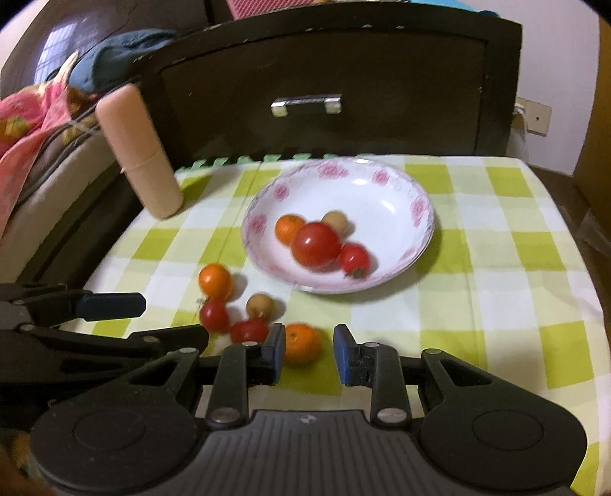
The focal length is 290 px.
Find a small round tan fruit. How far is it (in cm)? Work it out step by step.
Position in the image: (259, 305)
Opposite edges: (246, 304), (274, 308)
Size in pixels = √((274 - 246)² + (308 - 304)²) = 28 px
Actual size ≈ 2.3 cm
Depth = focal length × actual size / size in pixels = 290 × 2.3 / 28 = 23.8 cm
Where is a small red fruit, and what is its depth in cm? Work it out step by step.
Position in the image: (355, 260)
Opposite edges: (339, 254), (370, 266)
Size in pixels = √((370 - 339)² + (266 - 254)²) = 33 px
Actual size ≈ 2.7 cm
Depth = focal length × actual size / size in pixels = 290 × 2.7 / 33 = 23.7 cm
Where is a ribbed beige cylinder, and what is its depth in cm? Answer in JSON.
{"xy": [122, 114], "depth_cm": 23.0}
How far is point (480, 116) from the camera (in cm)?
27.3
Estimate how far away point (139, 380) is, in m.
0.068
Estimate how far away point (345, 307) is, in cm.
23.3
